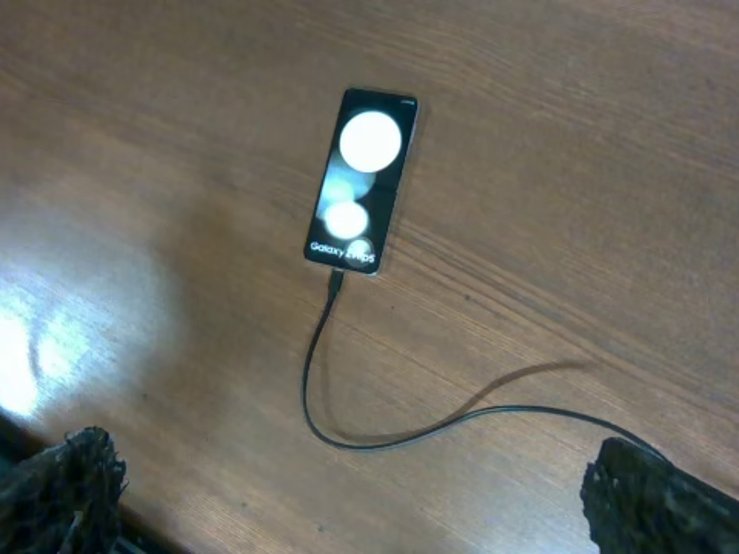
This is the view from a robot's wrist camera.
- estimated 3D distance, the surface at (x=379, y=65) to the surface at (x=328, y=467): 368 millimeters
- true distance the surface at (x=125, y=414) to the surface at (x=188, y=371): 76 millimeters
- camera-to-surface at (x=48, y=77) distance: 535 millimeters
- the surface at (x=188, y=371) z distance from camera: 461 millimeters
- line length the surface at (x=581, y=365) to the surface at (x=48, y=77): 611 millimeters
